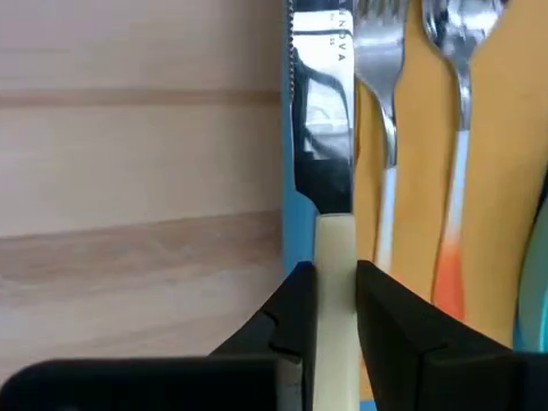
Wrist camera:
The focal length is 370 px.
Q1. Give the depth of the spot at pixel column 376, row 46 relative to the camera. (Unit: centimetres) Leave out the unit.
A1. 13.3

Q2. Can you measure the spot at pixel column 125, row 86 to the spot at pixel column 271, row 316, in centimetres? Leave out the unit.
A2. 9.7

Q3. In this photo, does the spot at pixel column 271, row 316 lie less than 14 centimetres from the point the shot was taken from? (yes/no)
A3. Yes.

